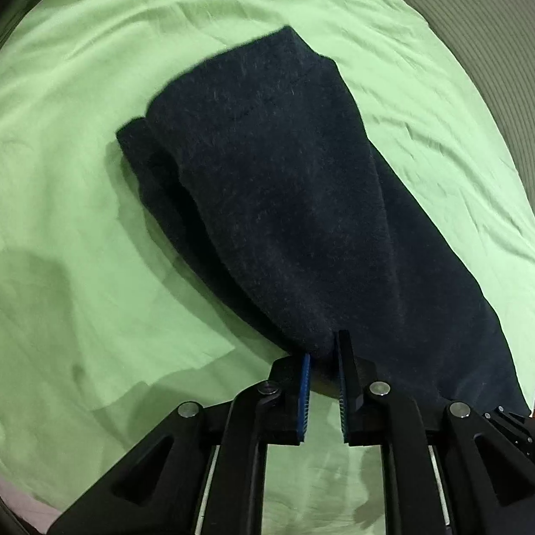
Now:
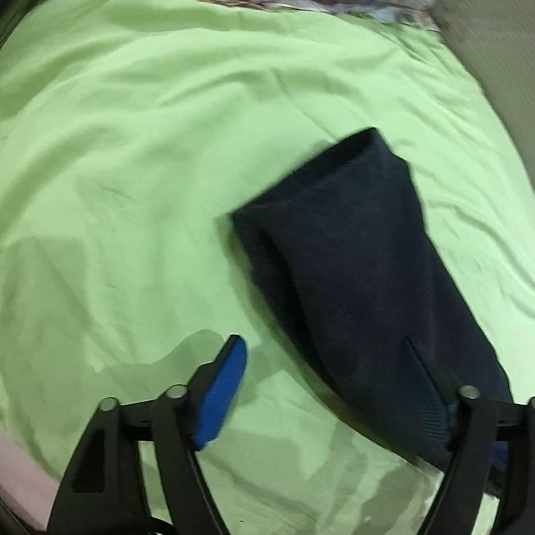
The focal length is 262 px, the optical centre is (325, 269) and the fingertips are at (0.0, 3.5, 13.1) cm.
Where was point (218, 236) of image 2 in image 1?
[109, 163]
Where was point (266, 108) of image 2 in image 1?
[169, 38]
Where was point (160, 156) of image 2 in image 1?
[56, 98]
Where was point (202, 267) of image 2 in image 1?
[92, 201]
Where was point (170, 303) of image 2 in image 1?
[59, 246]
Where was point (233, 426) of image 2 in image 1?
[138, 383]
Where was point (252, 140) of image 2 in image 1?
[151, 66]
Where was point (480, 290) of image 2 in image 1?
[448, 218]
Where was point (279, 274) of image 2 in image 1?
[175, 190]
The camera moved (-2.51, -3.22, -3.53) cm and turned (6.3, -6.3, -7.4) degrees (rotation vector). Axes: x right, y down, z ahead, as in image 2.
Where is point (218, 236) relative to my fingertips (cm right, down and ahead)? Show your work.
Match in image 1: (109, 163)
Lens distortion: too large to triangulate
Estimated depth ≈ 13.1 cm
Right of the camera ≈ -5.7 cm
Down from the camera ≈ -1.8 cm
Offset = (right, down, depth) − fingertips = (-5.7, -1.8, 13.1) − (0.0, 3.5, 13.1) = (-5.7, -5.3, 0.0) cm
Would the fingertips close on that exact spot? no
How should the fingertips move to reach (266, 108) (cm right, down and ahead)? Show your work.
Match in image 1: (169, 38)
Lens distortion: too large to triangulate
Estimated depth ≈ 14.6 cm
Right of the camera ≈ -3.9 cm
Down from the camera ≈ -10.6 cm
Offset = (right, down, depth) − fingertips = (-3.9, -10.6, 14.6) − (0.0, 3.5, 13.1) = (-3.9, -14.1, 1.5) cm
Would the fingertips close on that exact spot? no
